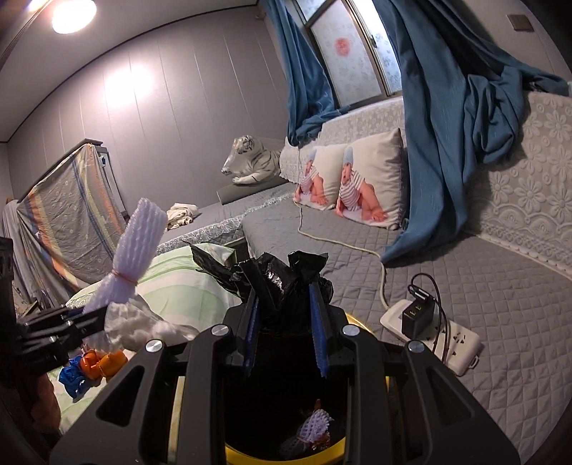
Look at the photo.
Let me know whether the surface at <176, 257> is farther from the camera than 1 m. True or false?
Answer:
False.
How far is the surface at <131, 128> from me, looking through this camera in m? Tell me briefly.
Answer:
1.84 m or so.
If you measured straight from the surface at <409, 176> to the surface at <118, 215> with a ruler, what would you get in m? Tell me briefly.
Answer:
Around 2.37 m, point to point.
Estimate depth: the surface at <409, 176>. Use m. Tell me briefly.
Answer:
Maybe 0.73 m.
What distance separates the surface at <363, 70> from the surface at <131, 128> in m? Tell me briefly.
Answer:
approx 2.45 m
